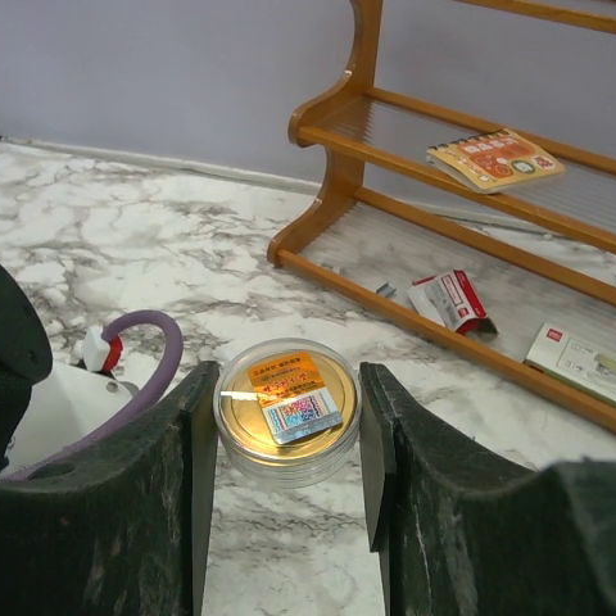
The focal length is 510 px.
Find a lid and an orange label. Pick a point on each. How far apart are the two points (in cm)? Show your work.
Lid: at (243, 424), depth ~ 12.9 cm
Orange label: at (285, 377), depth ~ 13.9 cm
Gap in the image plane ~ 1.5 cm
Depth gap = 13.9 - 12.9 = 1.0 cm
Distance = sqrt(gap in the image plane**2 + depth gap**2) = sqrt(1.5**2 + 1.0**2) = 1.8 cm
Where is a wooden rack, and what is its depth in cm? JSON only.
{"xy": [336, 121], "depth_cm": 53.5}
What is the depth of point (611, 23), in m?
0.349
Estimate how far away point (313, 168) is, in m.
0.728
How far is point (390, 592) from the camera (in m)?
0.102
